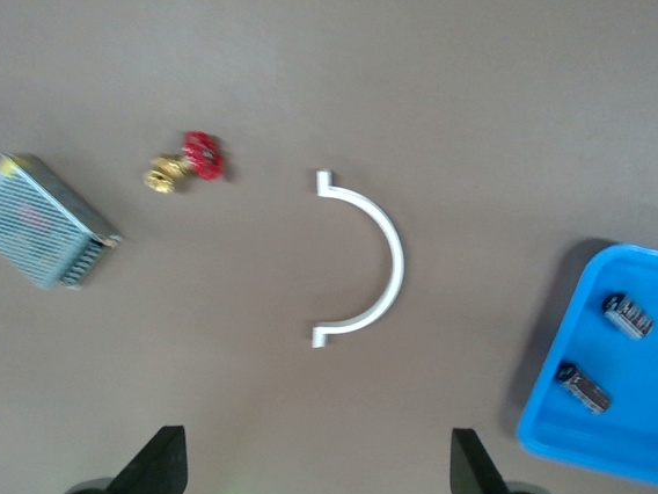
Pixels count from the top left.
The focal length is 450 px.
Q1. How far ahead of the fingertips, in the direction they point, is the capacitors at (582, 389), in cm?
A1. Approximately 33.1 cm

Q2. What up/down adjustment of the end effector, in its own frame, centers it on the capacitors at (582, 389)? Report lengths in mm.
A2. Down 87 mm

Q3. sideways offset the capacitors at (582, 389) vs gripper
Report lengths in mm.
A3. Right 275 mm

